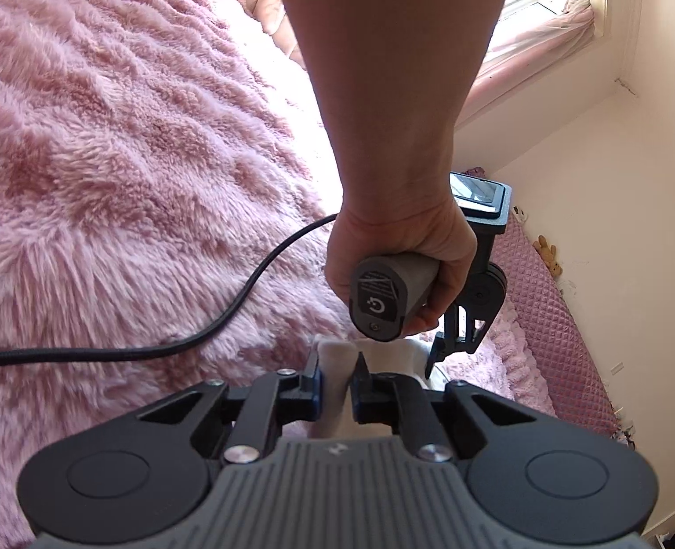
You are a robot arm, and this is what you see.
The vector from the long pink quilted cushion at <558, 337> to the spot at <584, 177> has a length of 1.24 m.
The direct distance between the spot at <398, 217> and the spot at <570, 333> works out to 2.07 m.
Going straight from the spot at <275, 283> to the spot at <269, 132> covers 0.20 m.
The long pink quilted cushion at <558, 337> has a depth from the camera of 1.64 m.
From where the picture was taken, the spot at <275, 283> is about 0.19 m away.
